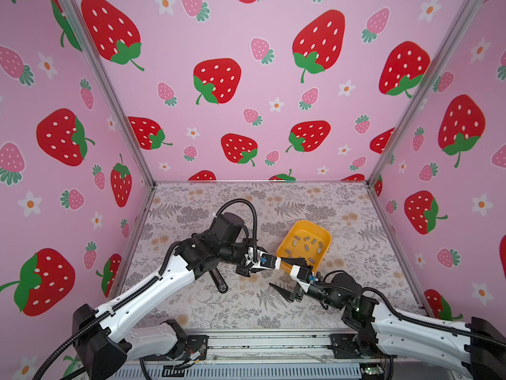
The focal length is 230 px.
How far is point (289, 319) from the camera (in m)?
0.814
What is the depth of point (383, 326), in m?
0.554
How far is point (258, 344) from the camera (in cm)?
77.1
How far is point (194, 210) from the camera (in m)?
1.123
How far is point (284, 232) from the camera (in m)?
1.048
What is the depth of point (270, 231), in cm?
105.0
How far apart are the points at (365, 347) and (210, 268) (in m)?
0.502
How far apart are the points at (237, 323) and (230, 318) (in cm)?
3.0
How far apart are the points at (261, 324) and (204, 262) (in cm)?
43.6
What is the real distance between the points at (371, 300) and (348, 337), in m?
0.254
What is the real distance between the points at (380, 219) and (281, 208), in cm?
47.7
